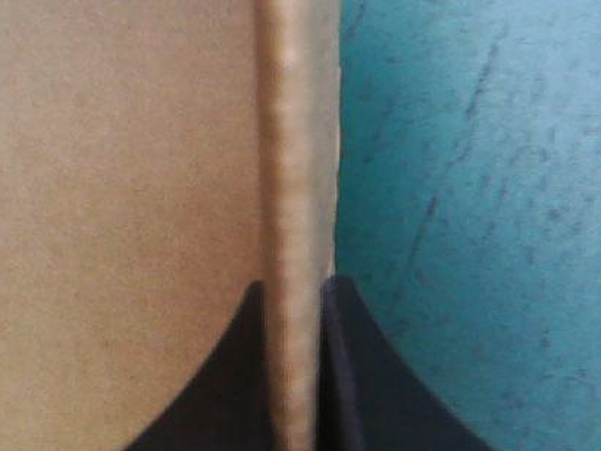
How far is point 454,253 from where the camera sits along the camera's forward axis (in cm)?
24.4

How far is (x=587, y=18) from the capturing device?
0.761ft

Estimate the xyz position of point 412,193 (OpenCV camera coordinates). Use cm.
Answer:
(3.8, -1.1, 24.7)

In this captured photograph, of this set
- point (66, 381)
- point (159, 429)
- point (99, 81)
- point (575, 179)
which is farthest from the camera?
point (575, 179)

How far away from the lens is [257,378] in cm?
9.0

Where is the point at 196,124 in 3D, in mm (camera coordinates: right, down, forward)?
(-26, -25, 177)

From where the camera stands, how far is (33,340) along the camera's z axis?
7.92 inches

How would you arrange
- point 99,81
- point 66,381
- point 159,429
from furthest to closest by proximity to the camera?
point 66,381
point 99,81
point 159,429

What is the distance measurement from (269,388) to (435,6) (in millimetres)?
188

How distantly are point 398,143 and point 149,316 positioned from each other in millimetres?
104

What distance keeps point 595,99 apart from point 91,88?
0.157 meters

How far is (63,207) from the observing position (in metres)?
0.187

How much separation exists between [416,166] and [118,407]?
120 millimetres

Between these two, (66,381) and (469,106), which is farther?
(469,106)

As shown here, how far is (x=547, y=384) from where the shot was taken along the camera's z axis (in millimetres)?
238

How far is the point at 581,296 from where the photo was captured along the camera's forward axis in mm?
235

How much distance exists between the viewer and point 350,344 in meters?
0.098

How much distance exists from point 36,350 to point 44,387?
0.011 m

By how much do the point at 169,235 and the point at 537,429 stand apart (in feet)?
0.437

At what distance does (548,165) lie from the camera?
0.236 metres

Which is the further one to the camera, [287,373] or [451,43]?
[451,43]

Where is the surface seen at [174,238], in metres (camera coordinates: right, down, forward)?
(-0.033, 0.003, 0.188)
